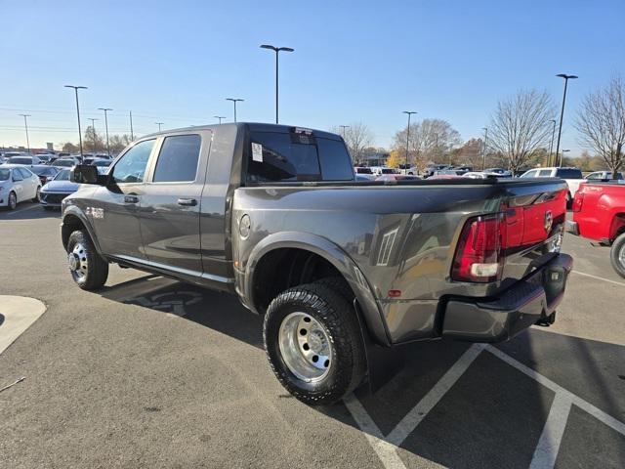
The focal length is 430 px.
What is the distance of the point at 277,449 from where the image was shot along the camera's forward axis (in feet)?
8.27

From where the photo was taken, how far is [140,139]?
4727 mm

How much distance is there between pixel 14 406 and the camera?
293cm

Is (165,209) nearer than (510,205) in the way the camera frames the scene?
No

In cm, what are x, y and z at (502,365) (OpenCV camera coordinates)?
(161, 111, 360)

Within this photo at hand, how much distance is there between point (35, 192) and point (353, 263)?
61.4 ft

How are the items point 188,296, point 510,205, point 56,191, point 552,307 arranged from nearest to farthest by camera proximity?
point 510,205 < point 552,307 < point 188,296 < point 56,191

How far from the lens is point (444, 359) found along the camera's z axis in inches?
147

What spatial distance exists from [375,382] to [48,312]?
395cm

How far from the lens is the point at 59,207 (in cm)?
1441

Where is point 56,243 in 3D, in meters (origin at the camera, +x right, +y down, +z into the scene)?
(-5.46, 0.20, 9.07)

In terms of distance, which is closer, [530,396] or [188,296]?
[530,396]

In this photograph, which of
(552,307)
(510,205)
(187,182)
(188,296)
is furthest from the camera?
(188,296)

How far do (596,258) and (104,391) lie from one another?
872 centimetres

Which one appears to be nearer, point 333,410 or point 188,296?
point 333,410

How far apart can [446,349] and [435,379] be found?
0.61m

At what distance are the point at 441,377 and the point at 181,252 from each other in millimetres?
2560

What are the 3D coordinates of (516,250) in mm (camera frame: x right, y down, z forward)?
(1223, 97, 2557)

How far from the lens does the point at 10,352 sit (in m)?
3.78

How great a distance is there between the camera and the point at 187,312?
4.86 m

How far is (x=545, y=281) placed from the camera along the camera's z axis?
116 inches

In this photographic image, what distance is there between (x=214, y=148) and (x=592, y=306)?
15.7ft

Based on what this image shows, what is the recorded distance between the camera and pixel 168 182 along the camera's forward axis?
4.12m
